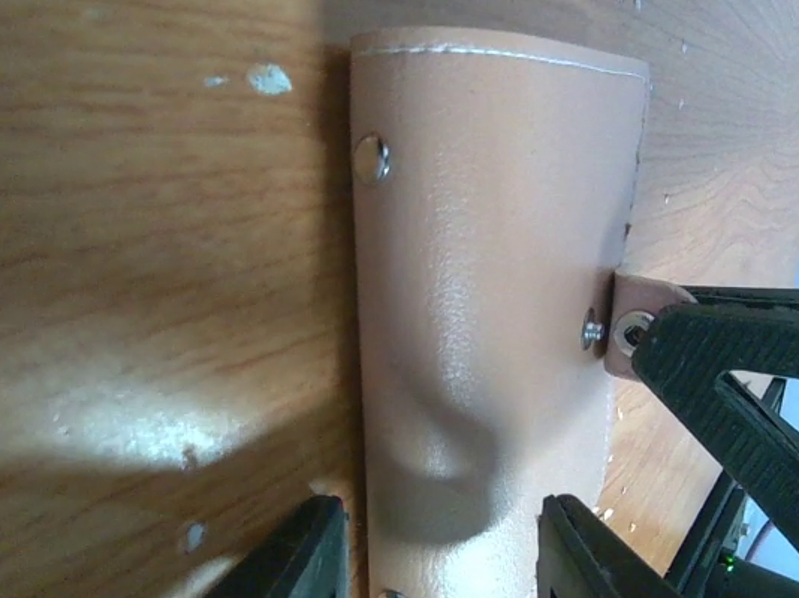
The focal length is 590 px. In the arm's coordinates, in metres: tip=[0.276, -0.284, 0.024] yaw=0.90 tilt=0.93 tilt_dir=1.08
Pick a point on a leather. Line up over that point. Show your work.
Leather: pixel (490, 233)
Spot straight below the gripper: (438, 532)
Error right in the image: about 0.007 m
Error up in the image: about 0.048 m
Image right, in the arm's axes = (cos(yaw), sin(yaw)) = (cos(0.90), sin(0.90)) = (0.622, 0.783)
Image up, in the arm's axes = (-sin(yaw), cos(yaw)) = (-0.783, 0.622)
Move = error right * image right + error up * image up = 0.007 * (0.622, 0.783) + 0.048 * (-0.783, 0.622) = (-0.033, 0.035) m
Goal = tip + move = (0.276, -0.284) + (-0.033, 0.035) = (0.243, -0.249) m
Distance to move = sqrt((-0.033)^2 + 0.035^2) = 0.048 m
Lined up before the move (within 0.02 m)? 0.048 >= 0.02, so no
